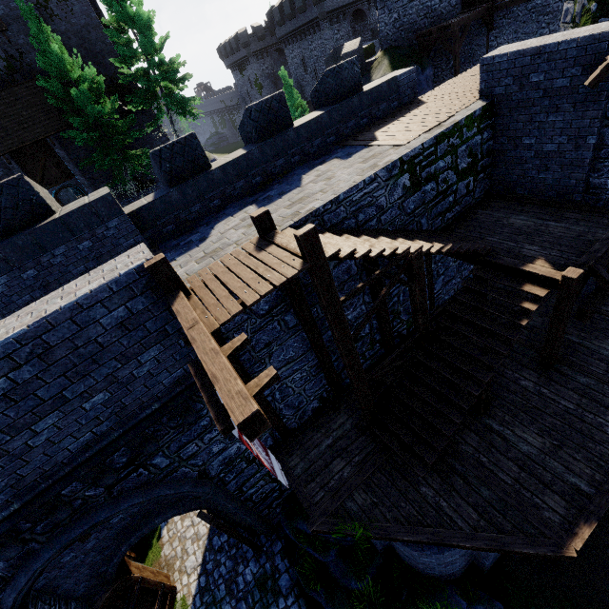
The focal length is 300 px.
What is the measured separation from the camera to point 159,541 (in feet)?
40.5

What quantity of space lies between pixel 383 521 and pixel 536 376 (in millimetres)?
5738

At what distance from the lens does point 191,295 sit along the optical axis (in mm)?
5379

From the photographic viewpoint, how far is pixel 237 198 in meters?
9.30

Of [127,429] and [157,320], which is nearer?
[157,320]

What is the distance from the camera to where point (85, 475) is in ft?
19.6

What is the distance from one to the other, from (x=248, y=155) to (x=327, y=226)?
380 cm

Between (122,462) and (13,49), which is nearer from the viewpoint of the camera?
(122,462)

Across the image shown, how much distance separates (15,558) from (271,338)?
6886 millimetres

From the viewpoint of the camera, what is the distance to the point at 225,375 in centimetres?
330

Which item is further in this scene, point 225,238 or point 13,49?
point 13,49

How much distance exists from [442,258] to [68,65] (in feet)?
82.1

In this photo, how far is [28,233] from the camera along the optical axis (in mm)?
6773

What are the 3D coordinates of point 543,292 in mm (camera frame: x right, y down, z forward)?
(5440, -270, 6922)

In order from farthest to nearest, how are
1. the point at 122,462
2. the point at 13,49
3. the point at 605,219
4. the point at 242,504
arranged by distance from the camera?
the point at 13,49, the point at 242,504, the point at 605,219, the point at 122,462

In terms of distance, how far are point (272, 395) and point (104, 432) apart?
3.98 m

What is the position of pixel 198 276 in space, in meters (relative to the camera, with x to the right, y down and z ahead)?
(-2.19, -0.58, 6.29)

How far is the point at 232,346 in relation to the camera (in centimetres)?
408

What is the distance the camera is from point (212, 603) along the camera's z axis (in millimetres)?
10320

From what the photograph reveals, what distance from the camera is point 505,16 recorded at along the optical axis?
18875mm

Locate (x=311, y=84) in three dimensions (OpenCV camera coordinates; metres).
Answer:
(0.98, -30.16, 41.69)

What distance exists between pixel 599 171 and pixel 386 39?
836 inches

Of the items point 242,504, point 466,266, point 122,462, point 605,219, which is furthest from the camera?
point 466,266
